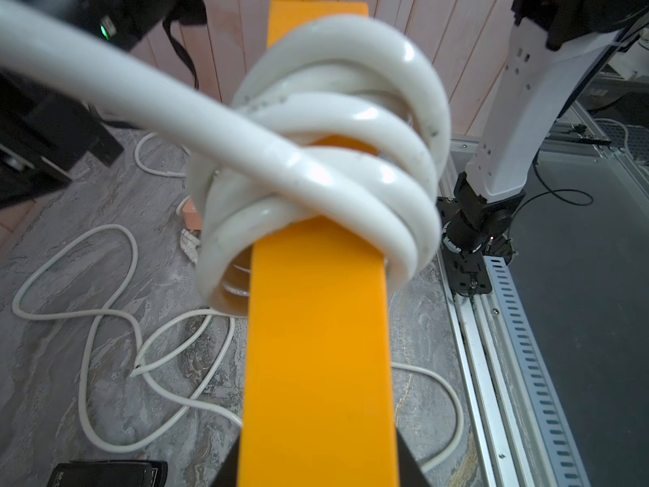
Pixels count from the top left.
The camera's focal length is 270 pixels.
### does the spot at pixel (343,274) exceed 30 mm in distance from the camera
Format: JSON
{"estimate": true}

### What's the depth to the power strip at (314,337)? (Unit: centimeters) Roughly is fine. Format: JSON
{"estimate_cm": 6}

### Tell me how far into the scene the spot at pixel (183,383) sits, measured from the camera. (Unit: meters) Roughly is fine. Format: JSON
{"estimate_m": 0.34}

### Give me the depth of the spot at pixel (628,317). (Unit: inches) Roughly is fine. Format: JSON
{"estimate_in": 19}

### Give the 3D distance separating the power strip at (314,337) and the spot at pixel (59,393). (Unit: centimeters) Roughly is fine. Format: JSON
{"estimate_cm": 45}

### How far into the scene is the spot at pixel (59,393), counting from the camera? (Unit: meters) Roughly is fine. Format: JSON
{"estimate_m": 0.32}

